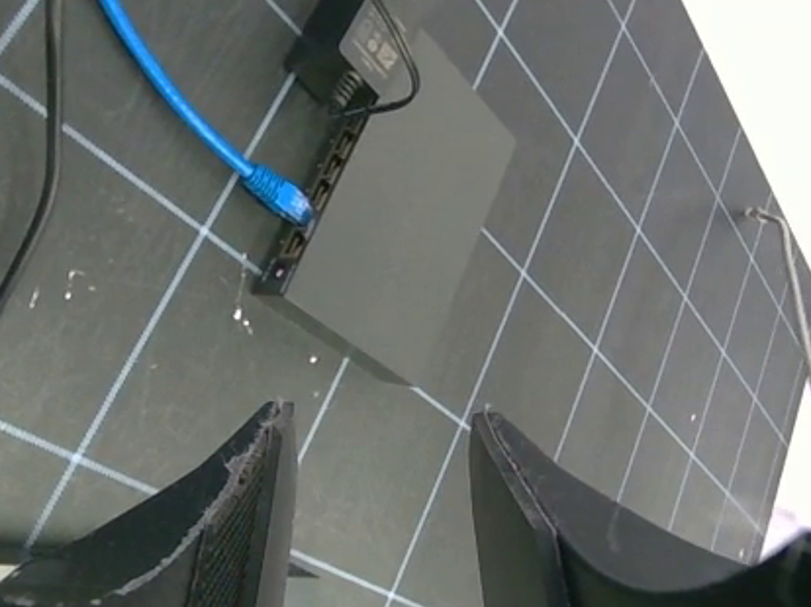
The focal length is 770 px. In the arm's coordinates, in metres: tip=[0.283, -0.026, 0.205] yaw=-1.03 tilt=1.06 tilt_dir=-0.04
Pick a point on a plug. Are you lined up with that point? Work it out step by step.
Plug: at (343, 57)
Spot straight below the gripper: (20, 352)
Offset right in the image: about 0.119 m
Offset up in the image: about 0.122 m
Image right, in the arm's axes = (cos(yaw), sin(yaw)) = (cos(-1.03), sin(-1.03)) = (0.515, -0.857)
Image up, in the arm's axes = (-sin(yaw), cos(yaw)) = (0.857, 0.515)
Move = offset right * image right + offset up * image up = 0.119 * (0.515, -0.857) + 0.122 * (0.857, 0.515) = (0.166, -0.039) m
Target = tip + move = (0.283, -0.026) + (0.166, -0.039) = (0.449, -0.065) m
Length of the move = sqrt(0.166^2 + (-0.039)^2) = 0.171 m
Lined up (within 0.02 m)? 0.171 >= 0.02, so no
